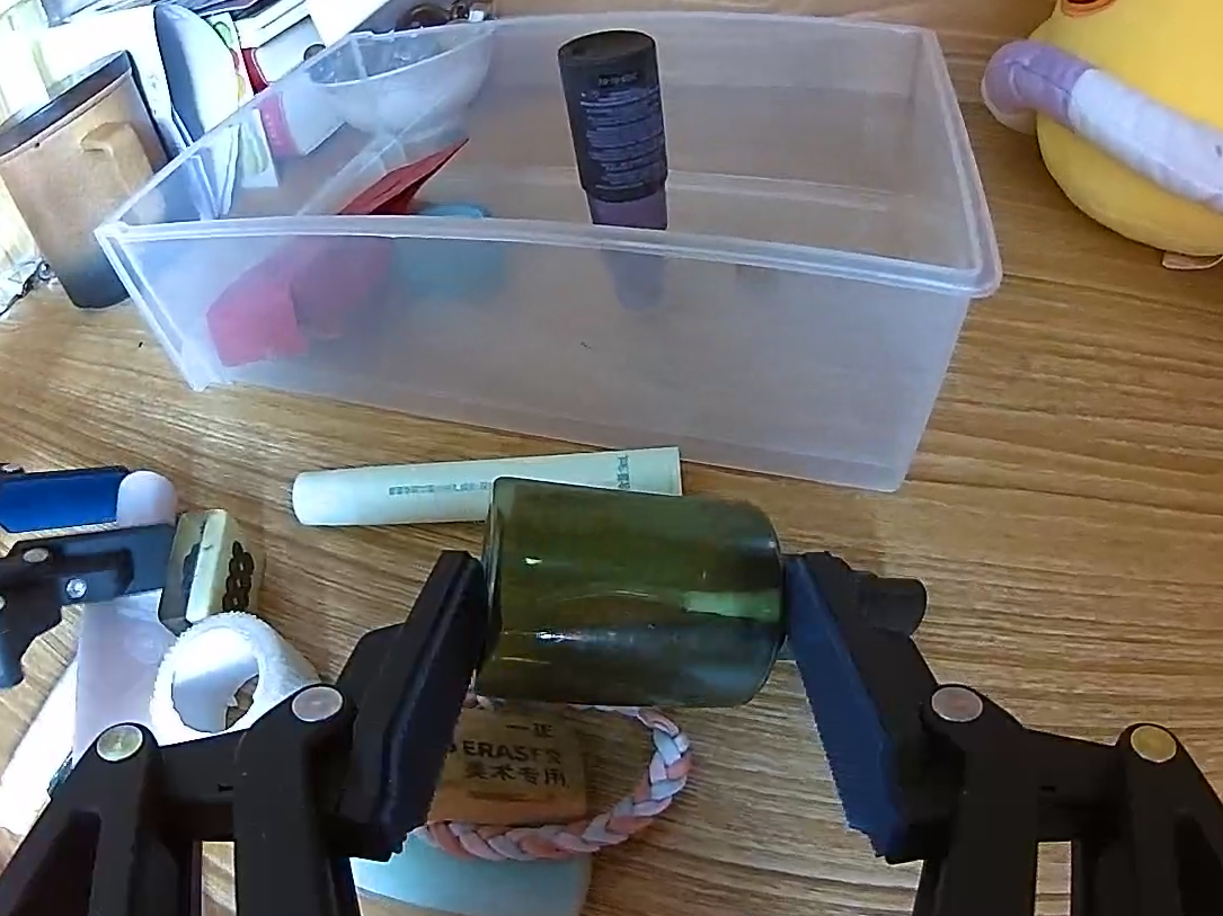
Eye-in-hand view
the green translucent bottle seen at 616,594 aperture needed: 2 inches
